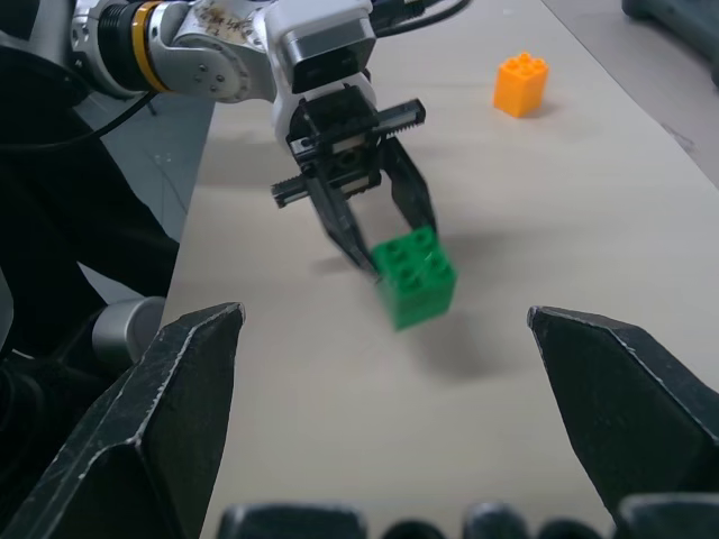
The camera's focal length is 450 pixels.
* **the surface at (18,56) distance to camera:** 0.280 meters
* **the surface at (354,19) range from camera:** 0.188 meters
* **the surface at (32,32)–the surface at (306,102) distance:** 0.200 meters
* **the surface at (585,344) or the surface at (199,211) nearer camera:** The surface at (585,344)
